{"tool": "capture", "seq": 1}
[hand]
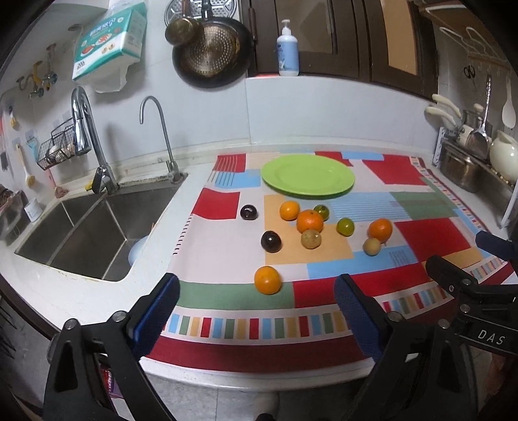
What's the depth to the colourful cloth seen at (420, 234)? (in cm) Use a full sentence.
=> Measured from the camera, the colourful cloth seen at (420, 234) is 27.0 cm away.
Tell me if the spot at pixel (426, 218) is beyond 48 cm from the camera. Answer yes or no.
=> No.
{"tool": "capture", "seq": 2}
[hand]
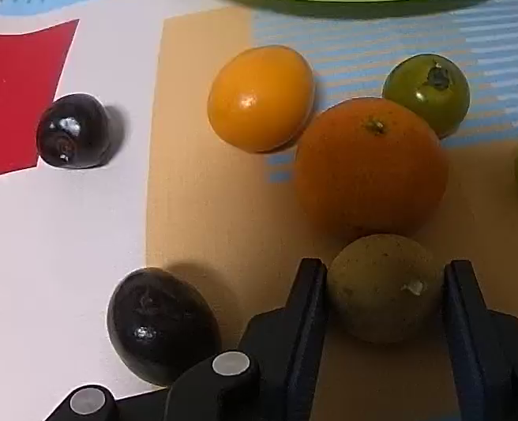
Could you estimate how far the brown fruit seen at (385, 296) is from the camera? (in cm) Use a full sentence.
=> The distance from the camera to the brown fruit seen at (385, 296) is 10.3 cm.
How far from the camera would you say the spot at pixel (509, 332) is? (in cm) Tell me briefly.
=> The spot at pixel (509, 332) sits 8.3 cm from the camera.
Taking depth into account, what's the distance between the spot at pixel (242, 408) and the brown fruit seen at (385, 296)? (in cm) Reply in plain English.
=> Straight-line distance, the spot at pixel (242, 408) to the brown fruit seen at (385, 296): 4.2 cm.
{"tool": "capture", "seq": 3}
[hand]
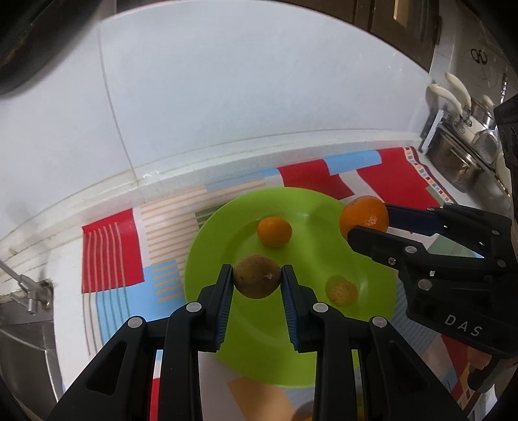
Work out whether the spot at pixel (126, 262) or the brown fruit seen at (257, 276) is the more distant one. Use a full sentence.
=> Given the spot at pixel (126, 262) and the brown fruit seen at (257, 276), the farther one from the lens is the spot at pixel (126, 262).
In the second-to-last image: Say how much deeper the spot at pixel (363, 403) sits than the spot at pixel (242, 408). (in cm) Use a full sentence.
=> Relative to the spot at pixel (242, 408), the spot at pixel (363, 403) is further back by 3.4 cm.
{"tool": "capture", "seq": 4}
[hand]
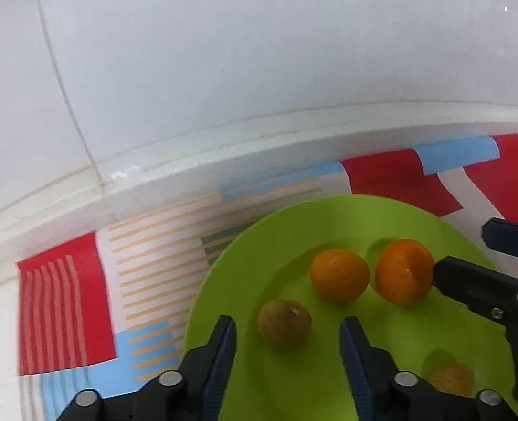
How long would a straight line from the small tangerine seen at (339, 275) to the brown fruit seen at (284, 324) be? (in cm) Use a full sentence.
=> From the small tangerine seen at (339, 275) to the brown fruit seen at (284, 324) it is 4.2 cm.
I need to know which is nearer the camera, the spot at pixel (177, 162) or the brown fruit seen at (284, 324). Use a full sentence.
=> From the camera's viewpoint, the closer of the spot at pixel (177, 162) and the brown fruit seen at (284, 324) is the brown fruit seen at (284, 324).
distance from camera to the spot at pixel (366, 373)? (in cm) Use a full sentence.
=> The distance between the lens and the spot at pixel (366, 373) is 7.4 cm.
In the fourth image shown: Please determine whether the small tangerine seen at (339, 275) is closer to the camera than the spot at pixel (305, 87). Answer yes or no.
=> Yes.
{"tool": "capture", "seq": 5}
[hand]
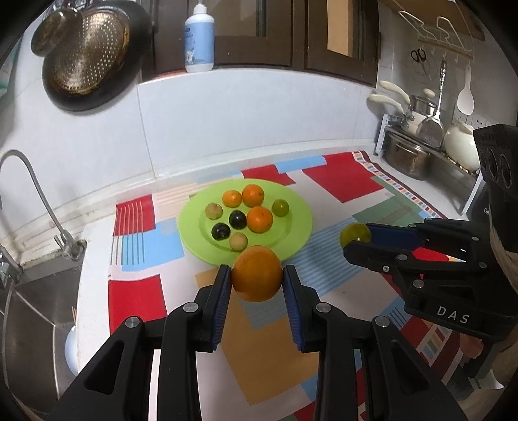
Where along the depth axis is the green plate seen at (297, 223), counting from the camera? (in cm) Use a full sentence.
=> In camera coordinates, the green plate seen at (297, 223) has a depth of 31.1 cm.
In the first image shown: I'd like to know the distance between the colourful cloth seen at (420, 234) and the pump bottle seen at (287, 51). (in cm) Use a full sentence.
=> The real-world distance between the colourful cloth seen at (420, 234) and the pump bottle seen at (287, 51) is approximately 53.9 cm.
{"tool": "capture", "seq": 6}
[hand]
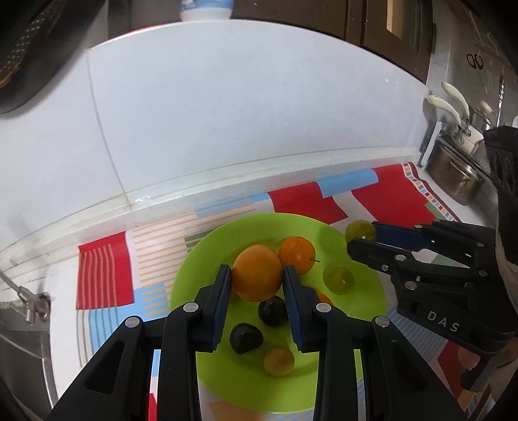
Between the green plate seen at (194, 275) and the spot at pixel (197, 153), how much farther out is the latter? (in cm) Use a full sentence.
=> The depth offset of the spot at pixel (197, 153) relative to the green plate seen at (194, 275) is 3.2 cm.
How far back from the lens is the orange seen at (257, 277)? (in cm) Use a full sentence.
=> Along the camera's viewing axis, the orange seen at (257, 277) is 10.9 cm out.
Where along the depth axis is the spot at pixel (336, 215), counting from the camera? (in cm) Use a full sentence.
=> The estimated depth of the spot at pixel (336, 215) from the camera is 27.8 cm.
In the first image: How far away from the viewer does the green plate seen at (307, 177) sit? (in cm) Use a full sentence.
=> Relative to the camera, the green plate seen at (307, 177) sits at a depth of 44.7 cm.
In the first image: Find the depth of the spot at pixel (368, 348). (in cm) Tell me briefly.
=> The spot at pixel (368, 348) sits 6.0 cm from the camera.
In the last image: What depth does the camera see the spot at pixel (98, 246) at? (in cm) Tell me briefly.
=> The depth of the spot at pixel (98, 246) is 20.3 cm.
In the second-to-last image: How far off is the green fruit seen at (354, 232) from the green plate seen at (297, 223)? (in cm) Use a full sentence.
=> As the crow flies, the green plate seen at (297, 223) to the green fruit seen at (354, 232) is 17.2 cm.
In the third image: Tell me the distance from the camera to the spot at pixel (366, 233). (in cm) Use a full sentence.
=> In camera coordinates, the spot at pixel (366, 233) has a depth of 10.8 cm.
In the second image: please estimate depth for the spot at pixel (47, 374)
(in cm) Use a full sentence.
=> From where the picture was taken, the spot at pixel (47, 374) is about 13.1 cm away.
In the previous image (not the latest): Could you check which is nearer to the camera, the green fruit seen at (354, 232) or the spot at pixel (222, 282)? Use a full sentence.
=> In the depth comparison of the green fruit seen at (354, 232) and the spot at pixel (222, 282), the closer one is the spot at pixel (222, 282).
